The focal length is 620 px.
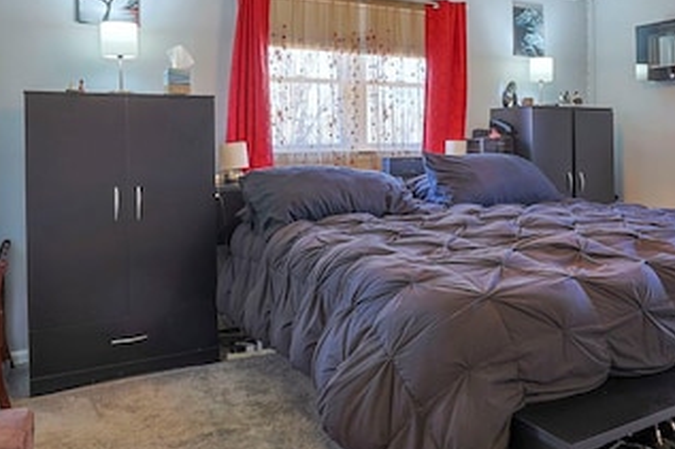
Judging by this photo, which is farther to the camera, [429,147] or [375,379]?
[429,147]

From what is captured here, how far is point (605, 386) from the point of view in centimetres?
184

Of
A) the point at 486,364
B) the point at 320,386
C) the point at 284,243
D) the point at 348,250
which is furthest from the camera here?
the point at 284,243

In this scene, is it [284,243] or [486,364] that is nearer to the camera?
[486,364]

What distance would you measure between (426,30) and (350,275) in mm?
2896

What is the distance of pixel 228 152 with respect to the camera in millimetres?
3919

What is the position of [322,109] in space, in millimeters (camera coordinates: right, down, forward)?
(-88, -806, 4332)

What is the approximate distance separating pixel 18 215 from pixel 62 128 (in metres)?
0.74

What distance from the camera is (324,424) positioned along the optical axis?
1.91m

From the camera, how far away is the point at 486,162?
12.9ft

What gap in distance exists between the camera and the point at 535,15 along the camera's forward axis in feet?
16.5

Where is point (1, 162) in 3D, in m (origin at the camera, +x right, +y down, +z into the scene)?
(-1.78, -0.36, 3.69)

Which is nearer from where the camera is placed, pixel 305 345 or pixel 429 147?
pixel 305 345

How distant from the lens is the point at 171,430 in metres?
2.85

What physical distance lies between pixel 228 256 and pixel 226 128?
93 centimetres

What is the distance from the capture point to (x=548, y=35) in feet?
16.7

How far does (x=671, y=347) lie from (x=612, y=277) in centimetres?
28

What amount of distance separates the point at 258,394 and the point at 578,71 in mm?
3890

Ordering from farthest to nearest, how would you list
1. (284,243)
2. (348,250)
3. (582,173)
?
(582,173) > (284,243) > (348,250)

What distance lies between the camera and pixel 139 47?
3.86 meters

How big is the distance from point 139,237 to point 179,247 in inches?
8.2

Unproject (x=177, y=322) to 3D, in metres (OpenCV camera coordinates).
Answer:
(-0.81, 0.49, 3.58)

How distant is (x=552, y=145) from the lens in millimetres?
4524
